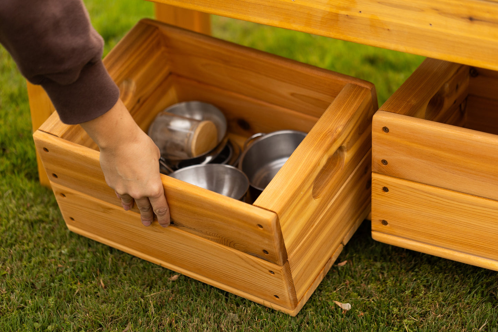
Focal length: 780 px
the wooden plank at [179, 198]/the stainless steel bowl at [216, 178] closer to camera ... the wooden plank
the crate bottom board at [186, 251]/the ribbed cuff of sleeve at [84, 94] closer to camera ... the ribbed cuff of sleeve
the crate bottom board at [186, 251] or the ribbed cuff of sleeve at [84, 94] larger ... the crate bottom board
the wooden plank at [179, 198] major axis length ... 14.5 inches
